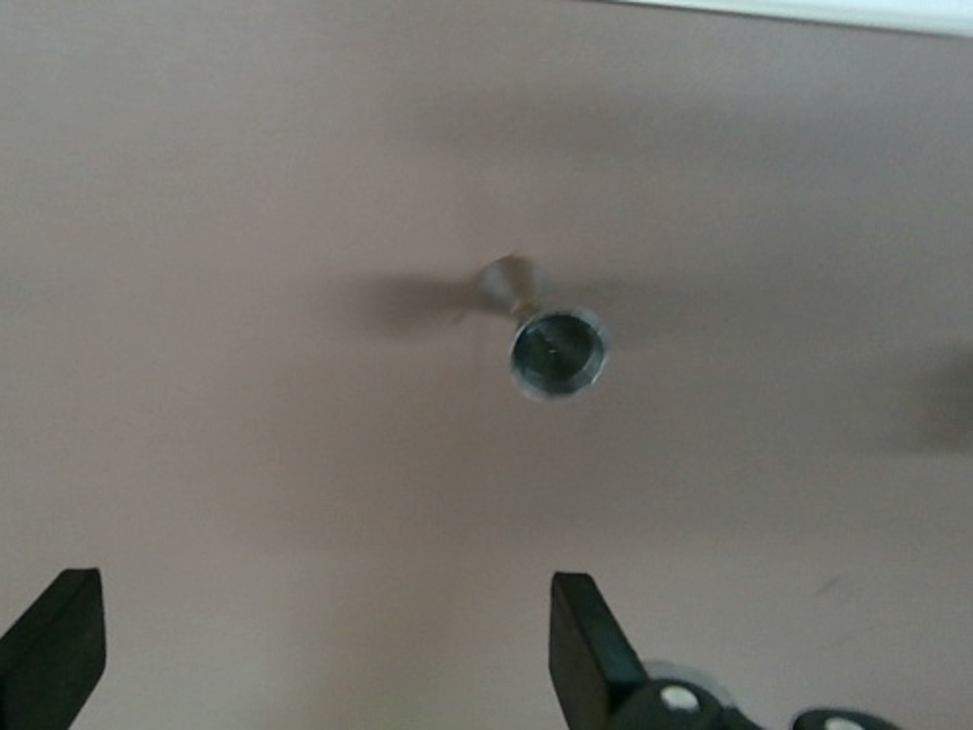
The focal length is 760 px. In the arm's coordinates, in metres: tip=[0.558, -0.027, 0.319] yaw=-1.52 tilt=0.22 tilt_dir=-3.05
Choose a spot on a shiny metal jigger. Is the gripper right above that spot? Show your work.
Shiny metal jigger: pixel (560, 343)
Spot straight below the gripper: (352, 270)
Error right in the picture ≈ 0.105 m
Error up in the picture ≈ -0.013 m
Picture right, in the arm's axes = (cos(yaw), sin(yaw)) = (cos(-1.52), sin(-1.52)) = (0.051, -0.999)
Picture up, in the arm's axes = (-sin(yaw), cos(yaw)) = (0.999, 0.051)
Move = error right × picture right + error up × picture up = 0.105 × (0.051, -0.999) + (-0.013) × (0.999, 0.051) = (-0.008, -0.106) m
Target = tip + move = (0.558, -0.027) + (-0.008, -0.106) = (0.550, -0.133) m
Distance to move = √((-0.008)² + (-0.106)²) = 0.106 m
Lined up (within 0.02 m)? 0.106 ≥ 0.02, so no
